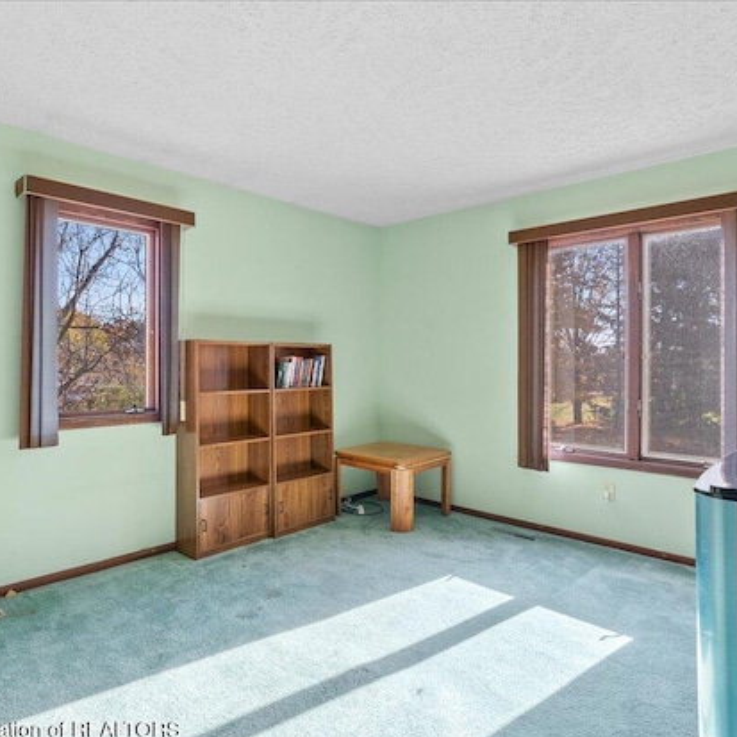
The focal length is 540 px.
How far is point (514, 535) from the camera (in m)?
3.762
